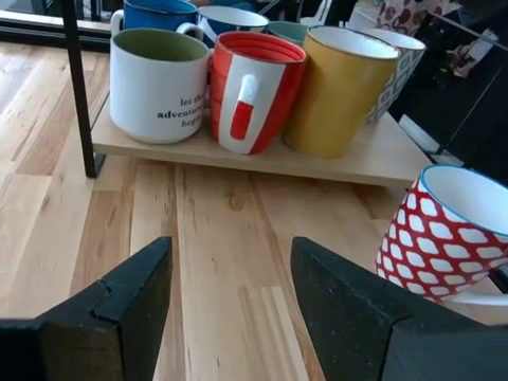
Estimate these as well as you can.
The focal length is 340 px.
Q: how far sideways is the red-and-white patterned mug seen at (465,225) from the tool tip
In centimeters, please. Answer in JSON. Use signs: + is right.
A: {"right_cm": 17.3}
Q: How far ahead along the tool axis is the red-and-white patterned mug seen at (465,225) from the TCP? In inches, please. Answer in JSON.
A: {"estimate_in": 4.8}
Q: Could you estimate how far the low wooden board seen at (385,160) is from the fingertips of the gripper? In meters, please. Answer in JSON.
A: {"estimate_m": 0.367}
